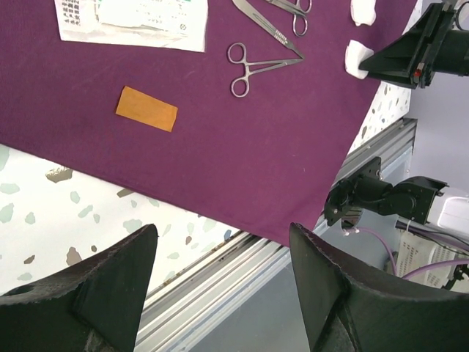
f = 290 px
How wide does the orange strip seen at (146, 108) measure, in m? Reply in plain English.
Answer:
Measured across, the orange strip seen at (146, 108) comes to 0.025 meters.
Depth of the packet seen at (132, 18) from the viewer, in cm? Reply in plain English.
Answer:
From the viewpoint of this photo, the packet seen at (132, 18) is 23.0 centimeters away.
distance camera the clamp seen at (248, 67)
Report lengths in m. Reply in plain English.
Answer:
From where the picture was taken, the clamp seen at (248, 67) is about 0.322 meters away.
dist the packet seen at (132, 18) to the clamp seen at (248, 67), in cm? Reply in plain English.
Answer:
The real-world distance between the packet seen at (132, 18) and the clamp seen at (248, 67) is approximately 13.4 centimeters.
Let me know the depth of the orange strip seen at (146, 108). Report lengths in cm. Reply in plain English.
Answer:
The orange strip seen at (146, 108) lies at roughly 26.0 centimeters from the camera.
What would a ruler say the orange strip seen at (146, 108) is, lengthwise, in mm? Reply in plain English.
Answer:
The longest side of the orange strip seen at (146, 108) is approximately 54 millimeters.
